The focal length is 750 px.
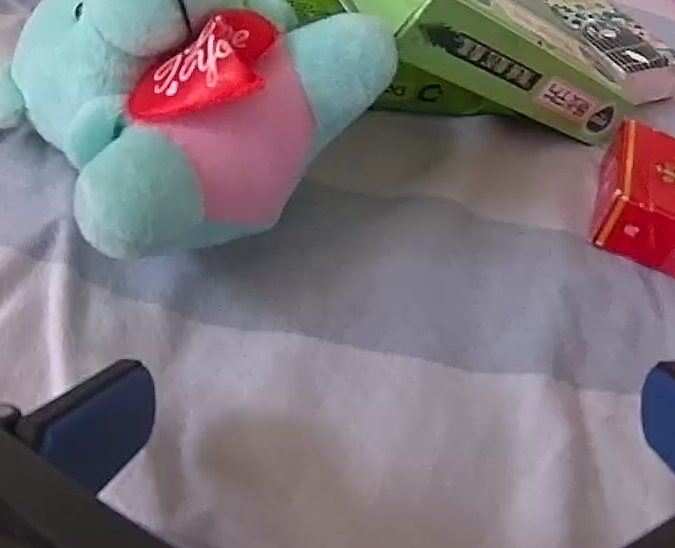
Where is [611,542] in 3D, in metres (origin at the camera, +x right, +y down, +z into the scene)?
(0.065, 0.067, 0.166)

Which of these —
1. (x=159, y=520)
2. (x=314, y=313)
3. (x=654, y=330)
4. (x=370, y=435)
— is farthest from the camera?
(x=654, y=330)

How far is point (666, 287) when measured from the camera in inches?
9.27

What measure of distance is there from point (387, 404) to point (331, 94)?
7.9 centimetres

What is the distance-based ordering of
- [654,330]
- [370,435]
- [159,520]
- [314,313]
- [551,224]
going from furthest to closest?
[551,224]
[654,330]
[314,313]
[370,435]
[159,520]

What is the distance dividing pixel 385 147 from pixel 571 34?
0.311 ft

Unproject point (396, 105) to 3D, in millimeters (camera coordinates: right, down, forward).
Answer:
(21, -61, 267)

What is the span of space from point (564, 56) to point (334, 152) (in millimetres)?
86

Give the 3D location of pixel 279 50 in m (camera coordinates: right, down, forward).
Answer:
(-0.015, -0.056, 0.184)

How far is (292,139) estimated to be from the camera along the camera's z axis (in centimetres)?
18.5

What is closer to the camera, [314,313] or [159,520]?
[159,520]

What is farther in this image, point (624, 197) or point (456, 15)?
point (624, 197)

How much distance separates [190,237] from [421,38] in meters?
0.09

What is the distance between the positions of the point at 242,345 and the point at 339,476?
41 mm

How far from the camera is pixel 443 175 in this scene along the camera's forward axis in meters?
0.25

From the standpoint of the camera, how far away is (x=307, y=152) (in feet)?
0.62

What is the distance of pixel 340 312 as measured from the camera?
0.657ft

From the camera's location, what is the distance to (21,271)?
0.18m

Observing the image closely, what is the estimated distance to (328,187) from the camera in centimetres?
23.3

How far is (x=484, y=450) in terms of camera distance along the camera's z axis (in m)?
0.18

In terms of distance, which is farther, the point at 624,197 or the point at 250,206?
the point at 624,197

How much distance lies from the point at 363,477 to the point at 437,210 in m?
0.10

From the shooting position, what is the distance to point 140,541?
7.2 cm
